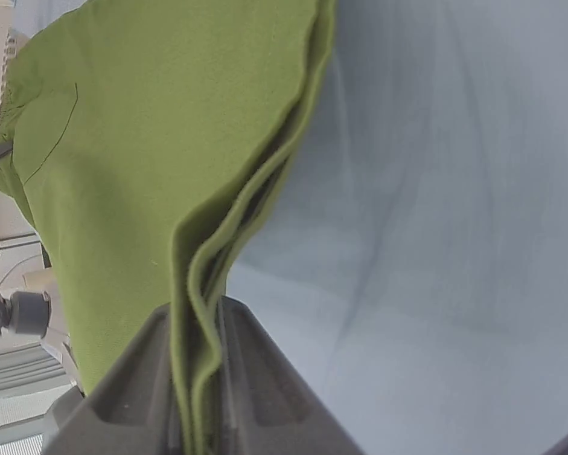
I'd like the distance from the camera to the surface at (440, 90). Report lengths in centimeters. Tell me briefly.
The camera is separated from the surface at (440, 90) by 9.6cm.

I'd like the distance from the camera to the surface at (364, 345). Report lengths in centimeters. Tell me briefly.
The camera is separated from the surface at (364, 345) by 13.9cm.

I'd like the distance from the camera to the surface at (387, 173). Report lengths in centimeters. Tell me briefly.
The camera is separated from the surface at (387, 173) by 11.6cm.

